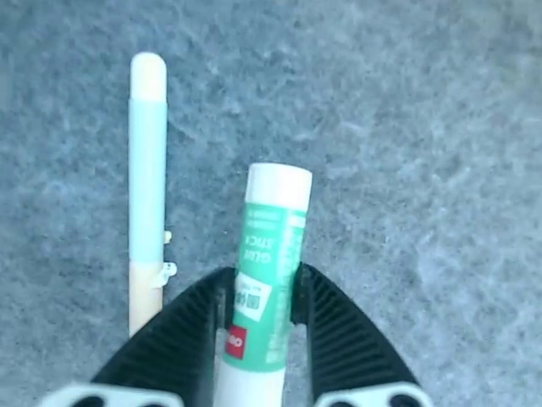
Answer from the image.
1. What is the depth value of the spot at <440, 186>? (Unit: cm) Answer in a sentence.
Measured from the camera, the spot at <440, 186> is 13.7 centimeters away.
2. From this vantage point, how far off is the glue stick near <274, 215>? (Unit: cm) Answer in a sentence.
From the lens, the glue stick near <274, 215> is about 11.6 centimeters away.
3. Guess how far the spot at <172, 340> is from the lens. (Unit: cm) Answer in a sentence.
The z-distance from the camera to the spot at <172, 340> is 9.2 centimeters.
4. What's the depth of the spot at <424, 367> in this frame? (Unit: cm) Answer in a sentence.
The spot at <424, 367> is at a depth of 15.6 centimeters.
